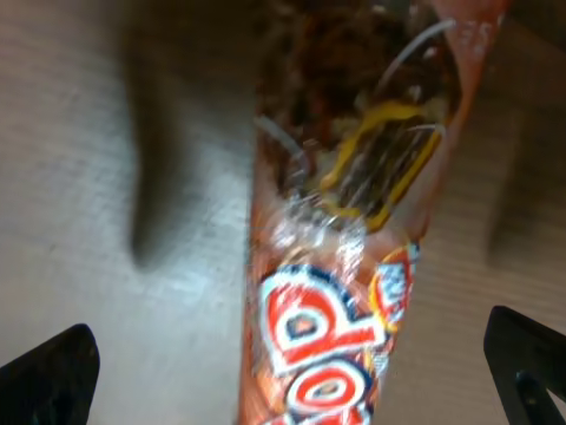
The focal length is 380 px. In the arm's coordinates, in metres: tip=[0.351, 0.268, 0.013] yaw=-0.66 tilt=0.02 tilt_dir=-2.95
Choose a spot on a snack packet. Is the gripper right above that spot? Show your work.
Snack packet: at (333, 294)
Spot straight below the gripper: (280, 351)
Offset right in the picture ≈ 0.010 m
Offset up in the picture ≈ 0.026 m
Picture right, in the arm's axes = (cos(yaw), sin(yaw)) = (cos(-0.66), sin(-0.66)) = (0.790, -0.613)
Picture up, in the arm's axes = (-sin(yaw), cos(yaw)) = (0.613, 0.790)
Move = offset right * picture right + offset up * picture up = 0.010 * (0.790, -0.613) + 0.026 * (0.613, 0.790) = (0.024, 0.014) m
Goal = tip + move = (0.351, 0.268) + (0.024, 0.014) = (0.375, 0.282) m
Distance to move = sqrt(0.024^2 + 0.014^2) = 0.028 m
Lined up (within 0.02 m)? 0.028 >= 0.02, so no
